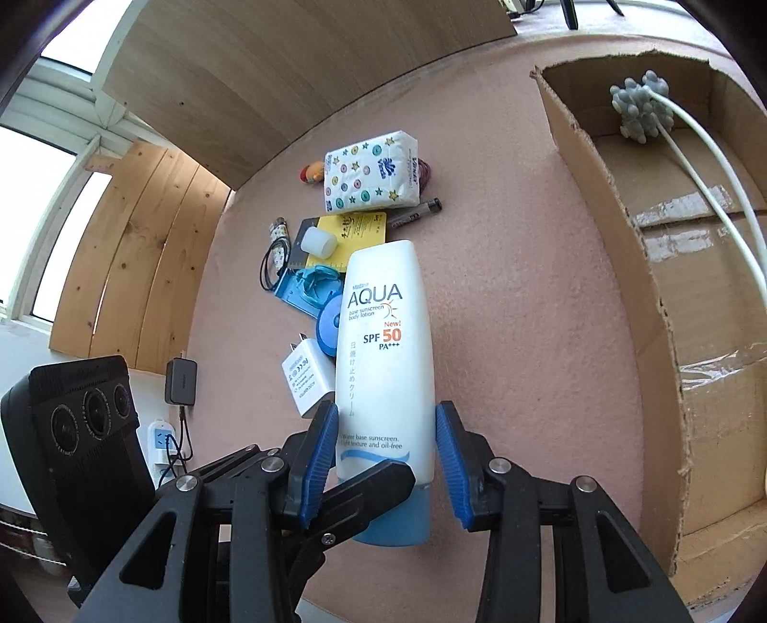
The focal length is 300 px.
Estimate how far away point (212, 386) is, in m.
0.331
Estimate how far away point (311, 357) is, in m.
0.198
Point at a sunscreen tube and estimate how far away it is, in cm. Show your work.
Pixel: (384, 362)
Edge pixels: (335, 393), (434, 392)
Size in the image = sqrt((434 - 335)^2 + (393 - 392)^2) = 99 px
True size ≈ 4.2 cm
Distance from the camera = focal length * true size / size in the image = 300 * 4.2 / 99 = 12.7 cm
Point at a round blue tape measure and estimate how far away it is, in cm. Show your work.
Pixel: (329, 318)
Edge pixels: (325, 353), (330, 297)
Size in the image = sqrt((330 - 325)^2 + (353 - 297)^2) = 56 px
True size ≈ 4.1 cm
Distance from the camera = focal length * true size / size in the image = 300 * 4.1 / 56 = 22.0 cm
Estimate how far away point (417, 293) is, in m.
0.131
